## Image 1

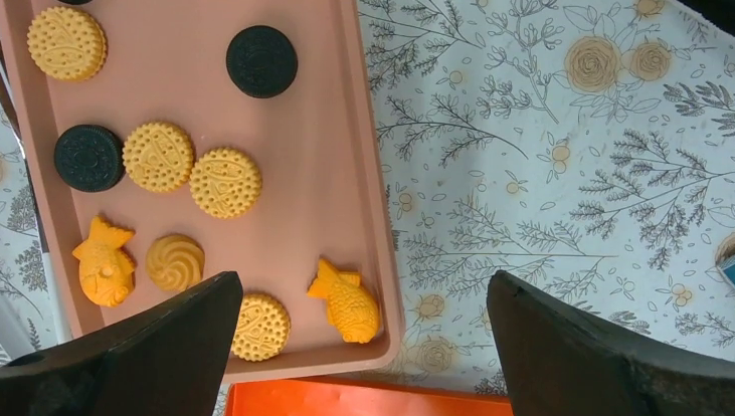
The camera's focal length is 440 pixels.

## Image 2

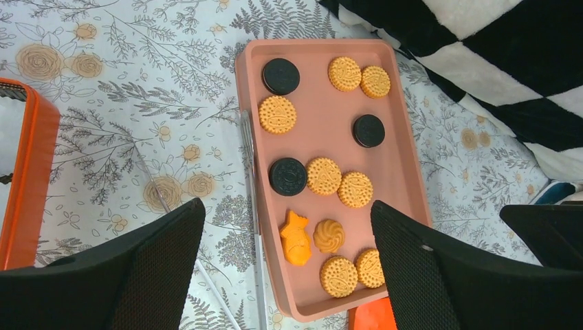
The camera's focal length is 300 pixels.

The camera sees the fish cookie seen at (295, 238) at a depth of 34.0 centimeters.
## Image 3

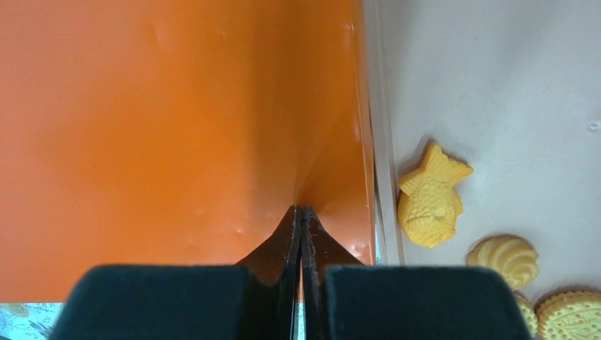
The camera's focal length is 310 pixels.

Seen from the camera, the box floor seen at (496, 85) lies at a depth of 15.9 centimeters.
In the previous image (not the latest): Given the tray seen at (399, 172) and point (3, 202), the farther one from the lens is the tray seen at (399, 172).
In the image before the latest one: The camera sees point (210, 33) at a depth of 37.2 centimeters.
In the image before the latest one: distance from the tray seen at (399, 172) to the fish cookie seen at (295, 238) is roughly 18.8 centimeters
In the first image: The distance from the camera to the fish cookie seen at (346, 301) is 29.1 centimeters.
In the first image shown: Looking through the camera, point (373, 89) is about 31.7 centimeters away.
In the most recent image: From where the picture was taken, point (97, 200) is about 16.8 centimeters away.
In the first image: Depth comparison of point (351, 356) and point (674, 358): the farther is point (351, 356).
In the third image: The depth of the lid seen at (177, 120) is 14.6 centimeters.
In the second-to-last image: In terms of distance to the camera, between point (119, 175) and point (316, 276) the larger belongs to point (316, 276).
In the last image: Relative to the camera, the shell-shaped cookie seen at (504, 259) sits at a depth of 18.7 centimeters.
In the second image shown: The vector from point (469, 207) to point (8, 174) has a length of 60.8 centimeters.
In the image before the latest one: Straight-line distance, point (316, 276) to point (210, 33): 33.1 centimeters.
